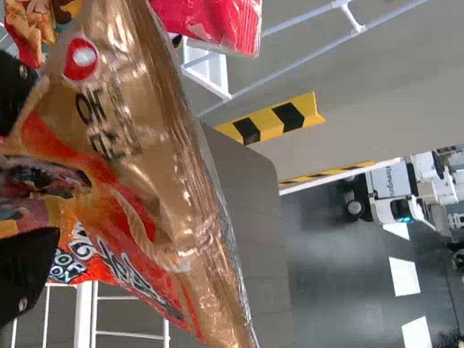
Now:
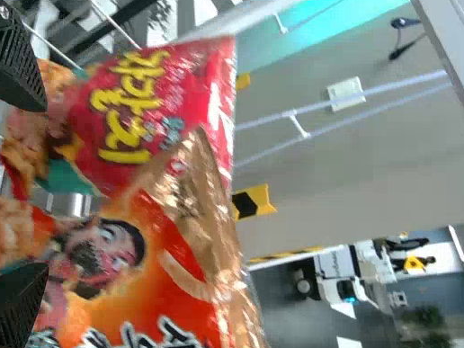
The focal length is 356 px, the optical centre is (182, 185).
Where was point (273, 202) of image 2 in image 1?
[322, 112]
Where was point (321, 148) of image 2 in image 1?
[378, 46]
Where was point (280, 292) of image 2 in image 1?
[328, 214]
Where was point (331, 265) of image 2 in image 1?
[385, 184]
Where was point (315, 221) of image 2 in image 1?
[368, 131]
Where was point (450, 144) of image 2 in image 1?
out of view
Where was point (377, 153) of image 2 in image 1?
[447, 43]
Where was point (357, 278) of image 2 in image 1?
[414, 197]
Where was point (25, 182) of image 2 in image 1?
[36, 51]
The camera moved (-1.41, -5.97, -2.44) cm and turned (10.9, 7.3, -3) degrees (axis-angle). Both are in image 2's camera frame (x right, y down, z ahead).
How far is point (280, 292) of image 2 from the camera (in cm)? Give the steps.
Same point in image 1: (328, 214)
Lens distortion: small
Corrected for the turn = (328, 214) rotated by (-10.9, -7.3, 3) degrees = (278, 288)
Parallax in y = 288 - 292 = -4 px, too small to triangulate
Depth ≈ 353.5 cm
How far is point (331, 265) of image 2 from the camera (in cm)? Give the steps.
Same point in image 1: (385, 184)
Lens distortion: small
Corrected for the turn = (385, 184) rotated by (-10.9, -7.3, 3) degrees = (330, 260)
Parallax in y = 260 - 265 = -5 px, too small to triangulate
Depth ≈ 383.6 cm
